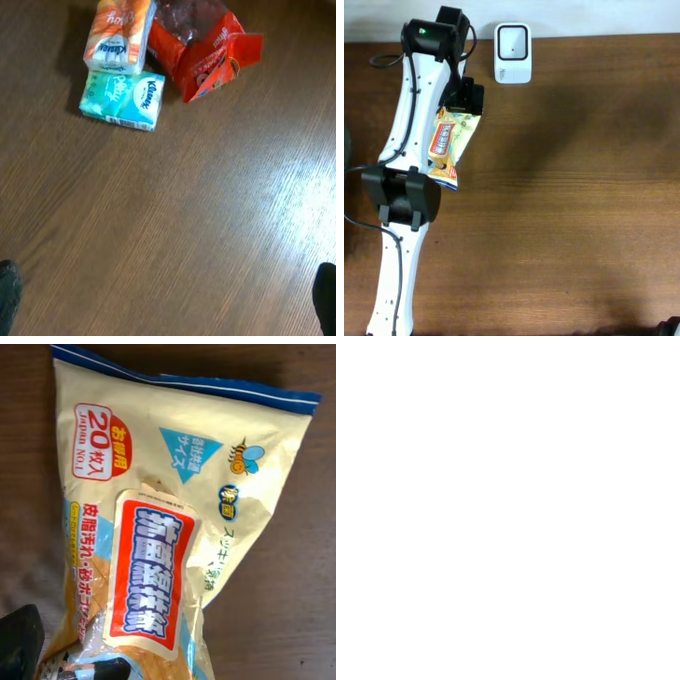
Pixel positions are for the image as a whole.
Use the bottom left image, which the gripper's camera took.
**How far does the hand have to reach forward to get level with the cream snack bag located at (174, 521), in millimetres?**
around 65mm

